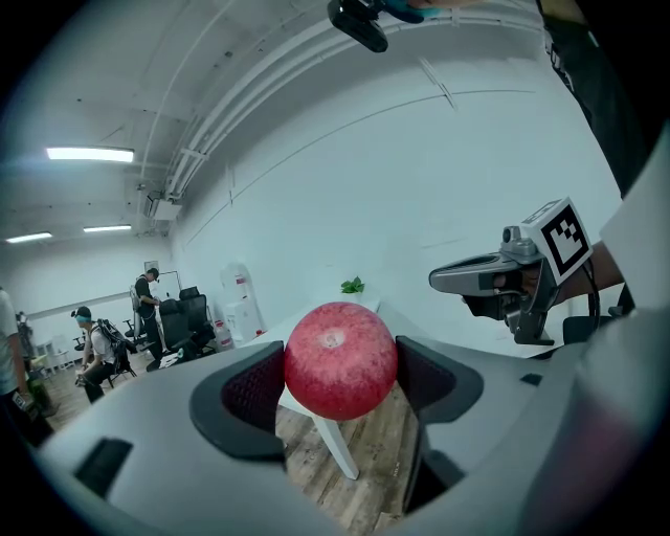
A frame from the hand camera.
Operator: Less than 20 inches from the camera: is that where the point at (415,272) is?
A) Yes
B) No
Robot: B) No
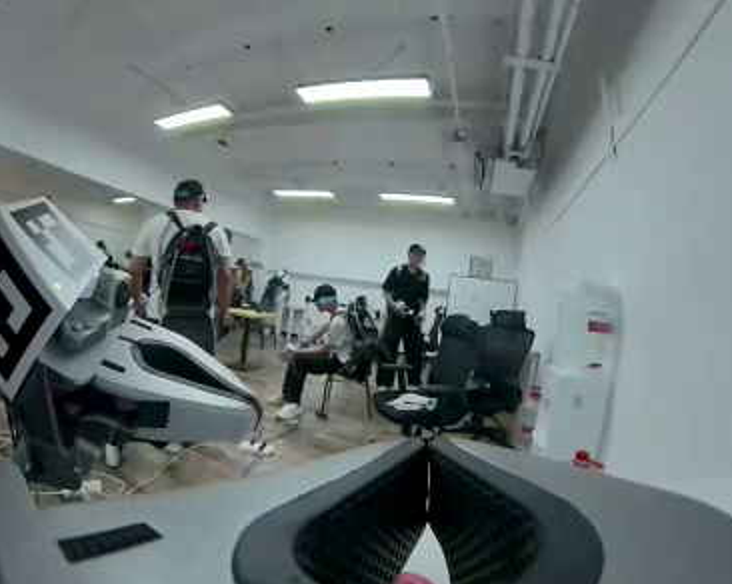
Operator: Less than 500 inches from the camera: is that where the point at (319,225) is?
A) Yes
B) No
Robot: A) Yes
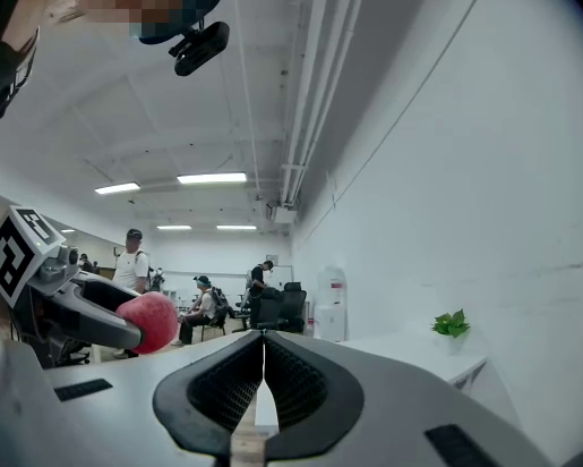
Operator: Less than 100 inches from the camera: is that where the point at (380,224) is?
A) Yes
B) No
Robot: A) Yes
